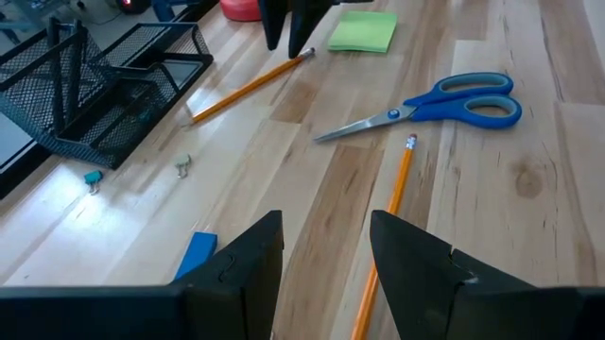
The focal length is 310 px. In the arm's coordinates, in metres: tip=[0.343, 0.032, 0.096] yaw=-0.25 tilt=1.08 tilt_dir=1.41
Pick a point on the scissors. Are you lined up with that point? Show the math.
Scissors: pixel (444, 104)
Where the gripper would land if lowered straight down: (350, 318)
Gap right in the picture: about 0.105 m
Gap up in the picture: about 0.175 m
Picture right, in the arm's axes = (cos(yaw), sin(yaw)) = (cos(-0.25), sin(-0.25)) = (0.969, -0.247)
Picture up, in the arm's axes = (-sin(yaw), cos(yaw)) = (0.247, 0.969)
Move = gap right * picture right + gap up * picture up = 0.105 * (0.969, -0.247) + 0.175 * (0.247, 0.969) = (0.145, 0.144) m
New position = tip + move = (0.343, 0.032) + (0.145, 0.144) = (0.488, 0.176) m
Length of the move = sqrt(0.145^2 + 0.144^2) = 0.204 m
Lined up (within 0.02 m)? 0.204 >= 0.02, so no
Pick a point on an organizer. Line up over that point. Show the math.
Organizer: pixel (95, 90)
Where the gripper would land if lowered straight down: (350, 318)
Gap right in the picture: about -0.255 m
Gap up in the picture: about 0.232 m
Picture right, in the arm's axes = (cos(yaw), sin(yaw)) = (cos(-0.25), sin(-0.25)) = (0.969, -0.247)
Picture up, in the arm's axes = (-sin(yaw), cos(yaw)) = (0.247, 0.969)
Move = gap right * picture right + gap up * picture up = -0.255 * (0.969, -0.247) + 0.232 * (0.247, 0.969) = (-0.190, 0.288) m
New position = tip + move = (0.343, 0.032) + (-0.190, 0.288) = (0.153, 0.320) m
Length of the move = sqrt((-0.190)^2 + 0.288^2) = 0.345 m
Lined up before moving (within 0.02 m)? 0.345 >= 0.02, so no
